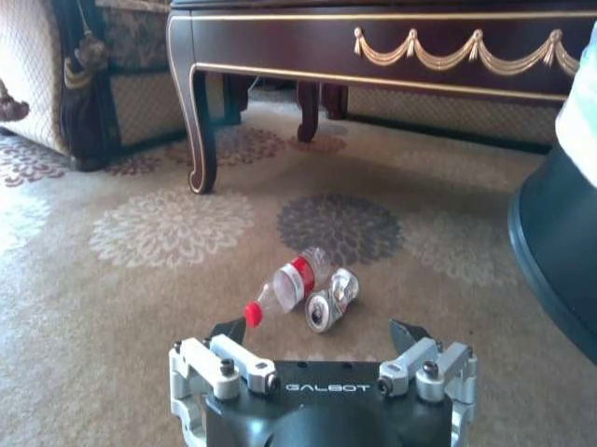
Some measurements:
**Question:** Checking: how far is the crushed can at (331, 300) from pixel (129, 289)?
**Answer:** 0.426 metres

